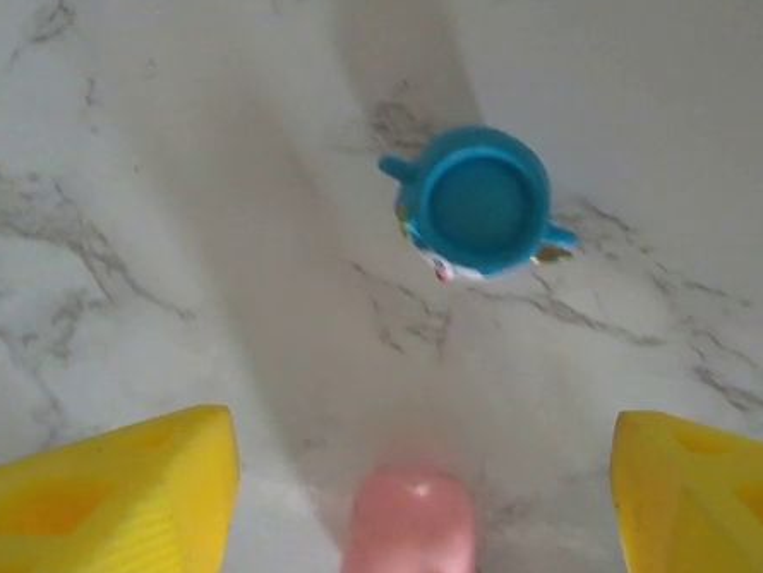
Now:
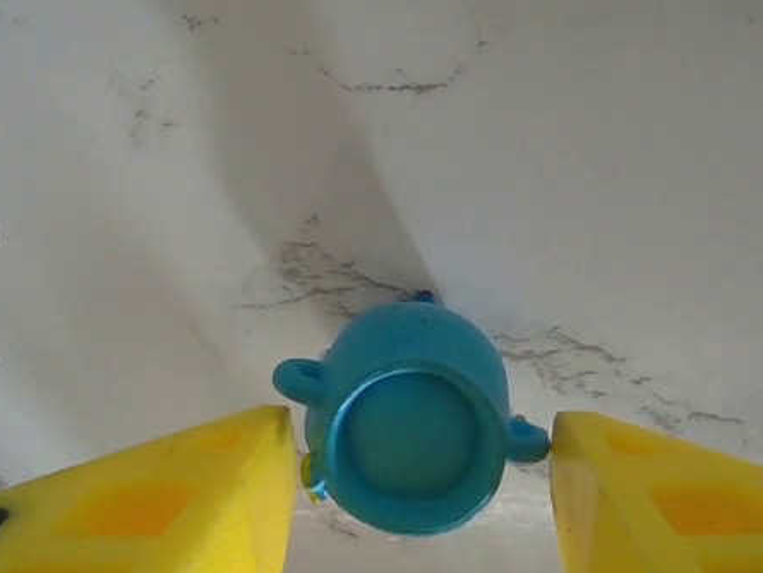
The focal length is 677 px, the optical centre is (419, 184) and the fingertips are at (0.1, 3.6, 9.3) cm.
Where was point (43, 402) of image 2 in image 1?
[169, 206]
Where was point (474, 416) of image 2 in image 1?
[527, 194]
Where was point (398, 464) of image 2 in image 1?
[470, 222]
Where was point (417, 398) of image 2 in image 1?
[487, 177]
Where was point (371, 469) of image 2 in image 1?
[449, 225]
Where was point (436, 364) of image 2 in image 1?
[505, 153]
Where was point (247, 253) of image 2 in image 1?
[348, 106]
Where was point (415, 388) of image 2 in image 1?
[486, 170]
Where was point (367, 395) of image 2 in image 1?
[450, 173]
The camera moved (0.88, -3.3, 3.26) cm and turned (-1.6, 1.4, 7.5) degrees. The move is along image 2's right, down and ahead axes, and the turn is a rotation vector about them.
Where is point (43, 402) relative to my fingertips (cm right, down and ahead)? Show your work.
Match in image 1: (169, 206)
Lens distortion: small
Without the rotation = (169, 206) rotated by (1.6, -1.4, -7.5) degrees = (154, 221)
Disparity in y = 221 - 402 = -181 px
Pixels from centre = 221 - 184 = 37 px
Depth = (focal length * move down - pixels from centre * move ahead) / disparity = (677 * (-3.3) - 37 * 3.26) / (-181) = (-2234.1 - 120.62) / (-181) = -2354.72 / (-181) = 13.0 cm
Right of the camera = (x - centre x) * depth / focal length = (43 - 419) * 13.0 / 677 = -7.2 cm
Down from the camera = (y - centre y) * depth / focal length = (402 - 184) * 13.0 / 677 = 4.2 cm
From the fingertips = (right, down, depth) - fingertips = (-7.2, 4.2, 13.0) - (0.1, 3.6, 9.3) = (-7.3, 0.6, 3.7) cm
Is that point where the fingertips would close? no
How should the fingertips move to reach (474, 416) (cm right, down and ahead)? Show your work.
Match in image 1: (527, 194)
Lens distortion: small
Without the rotation = (527, 194) rotated by (1.6, -1.4, -7.5) degrees = (509, 162)
Disparity in y = 162 - 416 = -254 px
Pixels from centre = 162 - 184 = -22 px
Depth = (focal length * move down - pixels from centre * move ahead) / disparity = (677 * (-3.3) - (-22) * 3.26) / (-254) = (-2234.1 - (-71.72)) / (-254) = -2162.38 / (-254) = 8.5 cm
Right of the camera = (x - centre x) * depth / focal length = (474 - 419) * 8.5 / 677 = 0.7 cm
Down from the camera = (y - centre y) * depth / focal length = (416 - 184) * 8.5 / 677 = 2.9 cm
From the fingertips = (right, down, depth) - fingertips = (0.7, 2.9, 8.5) - (0.1, 3.6, 9.3) = (0.6, -0.7, -0.8) cm
Is that point where the fingertips would close? yes
